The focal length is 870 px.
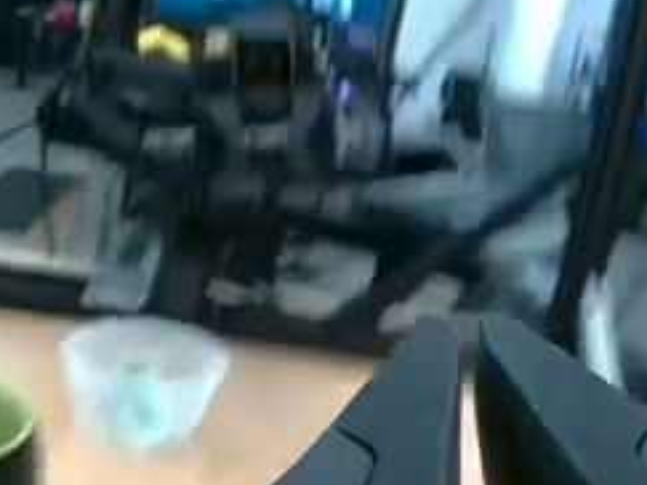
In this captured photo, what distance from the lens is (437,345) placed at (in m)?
0.097

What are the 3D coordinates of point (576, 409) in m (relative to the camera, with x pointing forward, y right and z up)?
(0.077, 0.023, -0.015)

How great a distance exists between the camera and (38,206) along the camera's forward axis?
142.02 inches

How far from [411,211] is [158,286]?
16.13 inches

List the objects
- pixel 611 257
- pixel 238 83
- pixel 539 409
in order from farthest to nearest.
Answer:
pixel 611 257, pixel 238 83, pixel 539 409

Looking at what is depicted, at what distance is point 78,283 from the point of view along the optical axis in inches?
32.14

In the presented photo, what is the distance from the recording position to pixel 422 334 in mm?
98

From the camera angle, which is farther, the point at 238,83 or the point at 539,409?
the point at 238,83

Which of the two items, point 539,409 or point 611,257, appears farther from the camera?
point 611,257

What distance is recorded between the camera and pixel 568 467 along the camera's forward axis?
0.228ft

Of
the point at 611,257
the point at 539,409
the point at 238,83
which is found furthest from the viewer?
the point at 611,257

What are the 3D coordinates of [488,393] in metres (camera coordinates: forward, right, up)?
(0.095, 0.018, -0.017)

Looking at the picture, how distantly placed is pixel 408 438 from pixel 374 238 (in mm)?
1028

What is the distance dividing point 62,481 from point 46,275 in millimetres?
339

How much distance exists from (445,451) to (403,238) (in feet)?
3.331

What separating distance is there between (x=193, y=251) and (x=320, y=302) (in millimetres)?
160

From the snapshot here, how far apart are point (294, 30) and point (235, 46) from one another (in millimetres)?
45

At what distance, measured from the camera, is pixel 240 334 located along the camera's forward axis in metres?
0.809

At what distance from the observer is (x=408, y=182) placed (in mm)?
1321

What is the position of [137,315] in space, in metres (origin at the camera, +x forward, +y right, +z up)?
(0.775, -0.162, -0.063)

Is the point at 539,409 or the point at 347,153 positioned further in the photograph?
the point at 347,153

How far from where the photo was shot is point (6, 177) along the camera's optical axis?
3966 millimetres

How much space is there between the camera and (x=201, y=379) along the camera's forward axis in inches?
23.02
